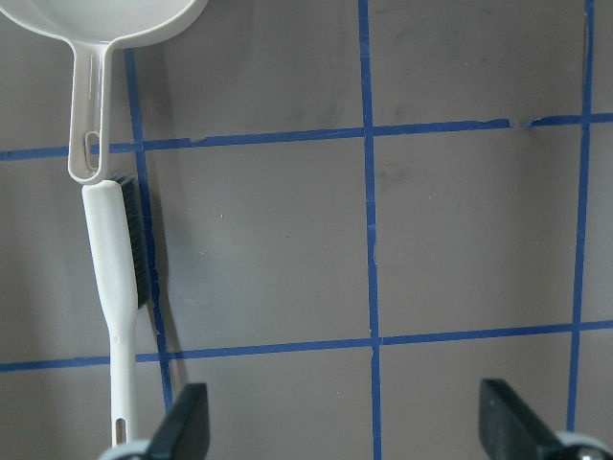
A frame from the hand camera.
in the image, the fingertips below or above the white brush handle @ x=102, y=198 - Below.
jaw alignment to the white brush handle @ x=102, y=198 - Left 20.7 cm; up 6.3 cm.
